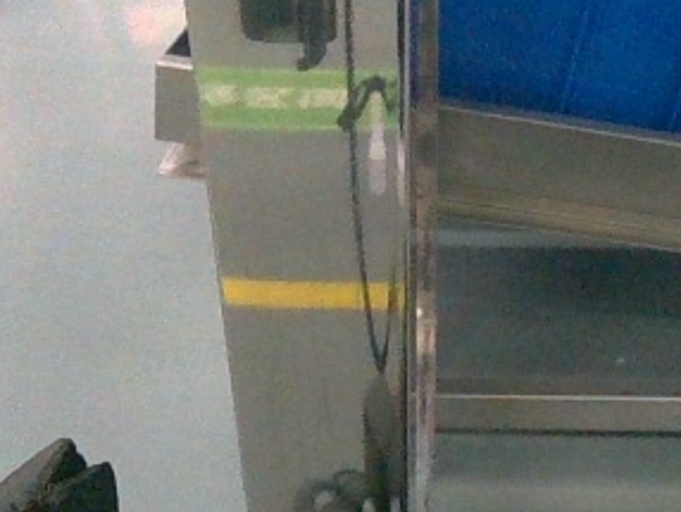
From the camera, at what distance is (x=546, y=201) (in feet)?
2.761

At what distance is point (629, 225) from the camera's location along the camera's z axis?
2.775ft

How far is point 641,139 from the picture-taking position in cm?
80.3

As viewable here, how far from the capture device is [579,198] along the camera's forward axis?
837 millimetres

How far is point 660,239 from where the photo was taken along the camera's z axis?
0.851 metres

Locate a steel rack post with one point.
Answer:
(305, 265)

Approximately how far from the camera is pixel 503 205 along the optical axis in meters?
0.847

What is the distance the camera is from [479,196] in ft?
2.773
